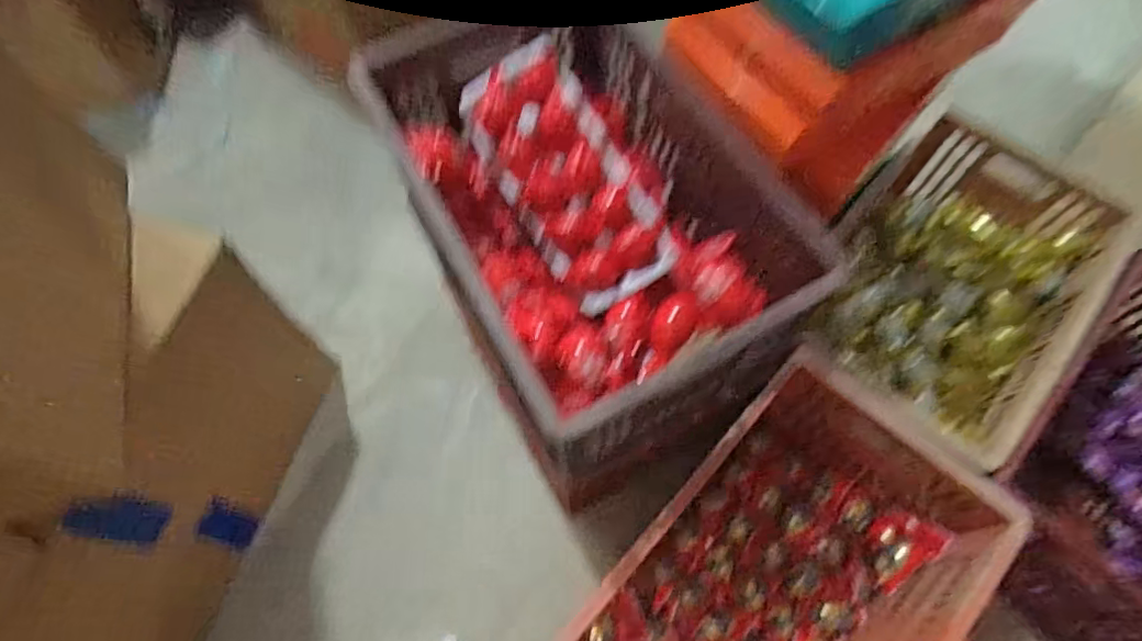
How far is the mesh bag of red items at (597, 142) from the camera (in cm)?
70.7
